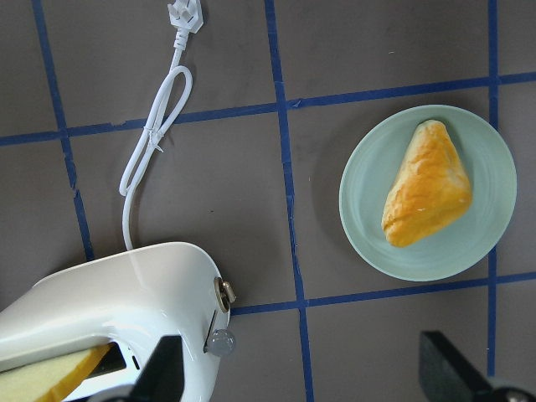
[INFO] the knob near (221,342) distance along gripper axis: 16.3 centimetres
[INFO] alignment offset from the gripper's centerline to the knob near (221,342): 5.4 centimetres left, 7.7 centimetres down
